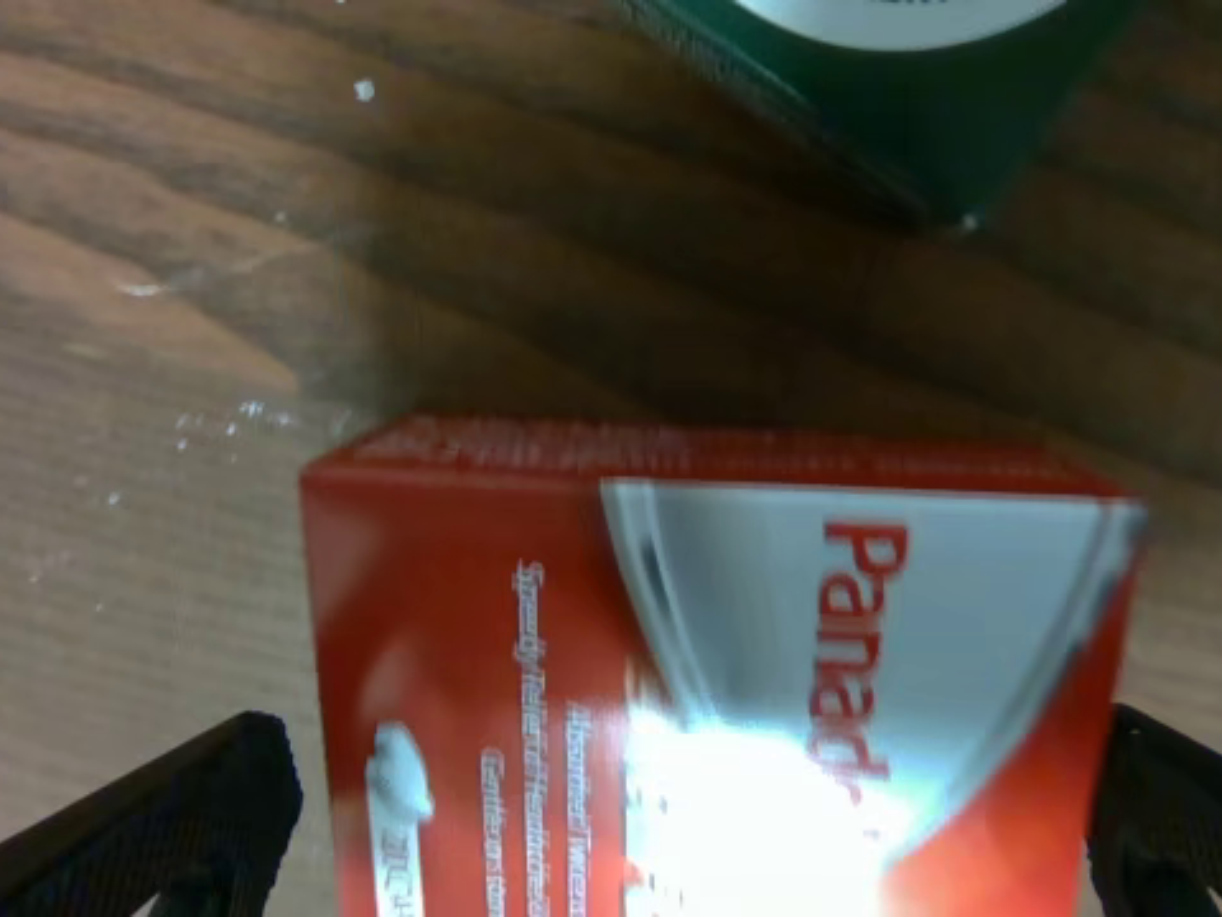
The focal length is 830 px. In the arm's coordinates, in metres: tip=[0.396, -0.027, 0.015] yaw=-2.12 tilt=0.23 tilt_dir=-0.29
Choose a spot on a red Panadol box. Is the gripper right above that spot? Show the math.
Red Panadol box: at (719, 658)
Spot straight below the gripper: (657, 753)
Error right in the image ≈ 0.007 m
Error up in the image ≈ 0.015 m
Image right, in the arm's axes = (cos(yaw), sin(yaw)) = (cos(-2.12), sin(-2.12)) = (-0.522, -0.853)
Image up, in the arm's axes = (-sin(yaw), cos(yaw)) = (0.853, -0.522)
Move = error right × image right + error up × image up = 0.007 × (-0.522, -0.853) + 0.015 × (0.853, -0.522) = (0.009, -0.014) m
Target = tip + move = (0.396, -0.027) + (0.009, -0.014) = (0.405, -0.041) m
Distance to move = √(0.009² + (-0.014)²) = 0.017 m
Lined up (within 0.02 m)? 0.017 < 0.02, so yes
